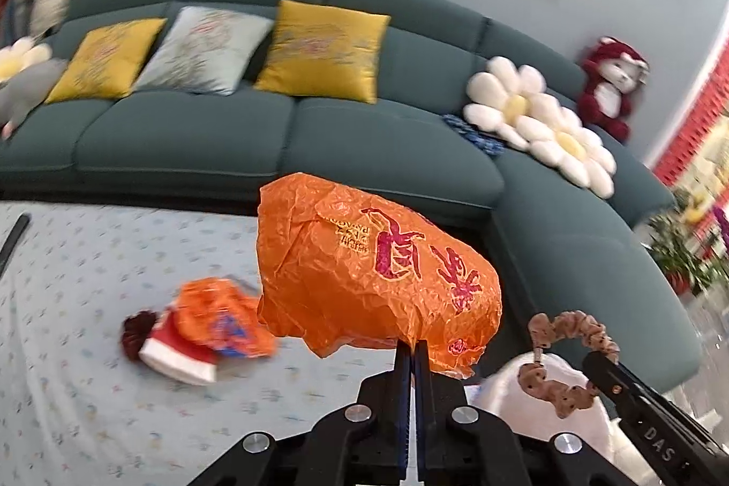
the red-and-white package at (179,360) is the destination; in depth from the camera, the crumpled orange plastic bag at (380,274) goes farther
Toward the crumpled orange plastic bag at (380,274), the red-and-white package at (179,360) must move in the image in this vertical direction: up.
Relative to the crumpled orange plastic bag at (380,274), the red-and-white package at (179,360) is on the left in the image.
